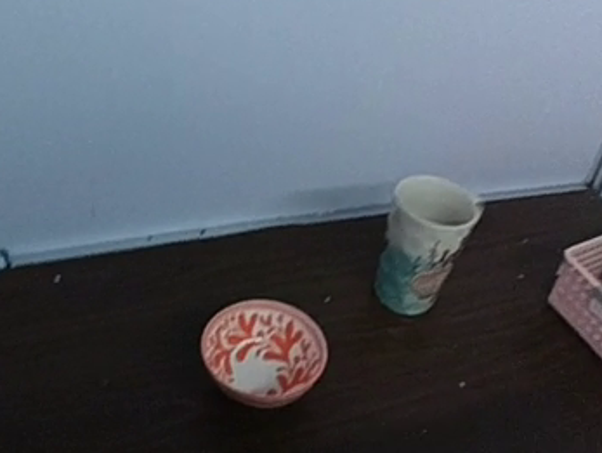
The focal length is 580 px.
Taking depth into account, pixel [283, 427] and pixel [439, 450] are 15.2 centimeters apart.
Between pixel [283, 427] and pixel [198, 302], the greater distance from the camera belongs to pixel [198, 302].
The camera is separated from pixel [439, 398] by 56.7 centimeters.
